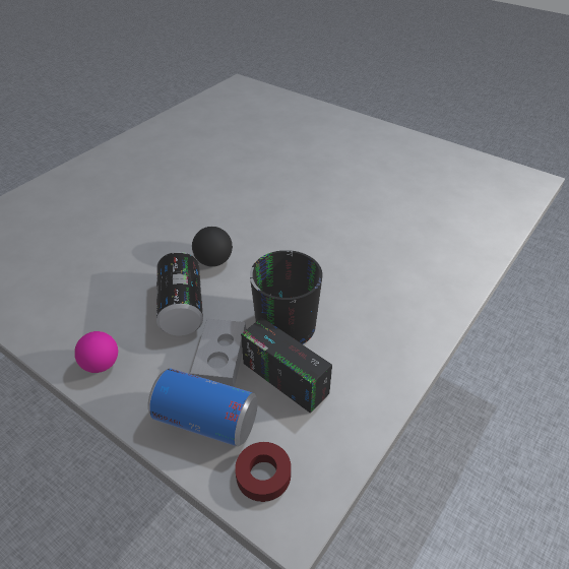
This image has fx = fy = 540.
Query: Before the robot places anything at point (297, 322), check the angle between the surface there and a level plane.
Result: ~87 degrees
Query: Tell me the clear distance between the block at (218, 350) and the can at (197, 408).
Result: ~1 cm
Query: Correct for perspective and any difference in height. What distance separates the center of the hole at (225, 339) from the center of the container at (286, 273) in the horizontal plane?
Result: ~10 cm
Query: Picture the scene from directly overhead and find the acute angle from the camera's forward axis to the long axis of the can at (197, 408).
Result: ~71 degrees
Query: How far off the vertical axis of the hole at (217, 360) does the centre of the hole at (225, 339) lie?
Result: ~4 cm
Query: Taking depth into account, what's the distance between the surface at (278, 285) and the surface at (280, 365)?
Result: ~16 cm
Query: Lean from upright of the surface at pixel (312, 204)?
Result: ~90 degrees
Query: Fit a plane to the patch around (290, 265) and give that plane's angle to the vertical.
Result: ~3 degrees
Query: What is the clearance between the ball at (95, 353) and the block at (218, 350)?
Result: ~11 cm
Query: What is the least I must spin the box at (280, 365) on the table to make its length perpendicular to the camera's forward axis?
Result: ~41 degrees
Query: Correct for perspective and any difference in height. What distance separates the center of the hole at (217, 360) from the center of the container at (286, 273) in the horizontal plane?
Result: ~13 cm
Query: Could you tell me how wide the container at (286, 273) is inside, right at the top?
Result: ~9 cm
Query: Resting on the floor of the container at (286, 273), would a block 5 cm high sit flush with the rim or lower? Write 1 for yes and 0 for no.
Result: 1
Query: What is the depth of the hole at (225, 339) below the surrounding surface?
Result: ~1 cm
